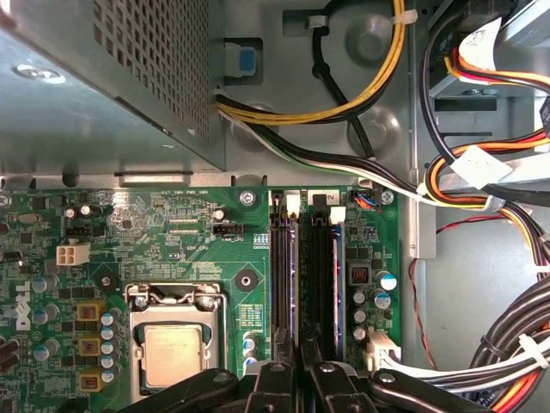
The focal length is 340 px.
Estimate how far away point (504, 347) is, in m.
0.13
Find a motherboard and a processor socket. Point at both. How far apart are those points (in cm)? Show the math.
Motherboard: pixel (173, 233), depth ≈ 18.0 cm
Processor socket: pixel (176, 345), depth ≈ 17.4 cm
Gap in the image plane ≈ 5.7 cm
Depth gap = 18.0 − 17.4 = 0.6 cm
Total distance = √(gap in the image plane² + depth gap²) = √(5.7² + 0.6²) = 5.7 cm
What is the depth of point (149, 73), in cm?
8.3
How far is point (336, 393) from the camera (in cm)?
8.6
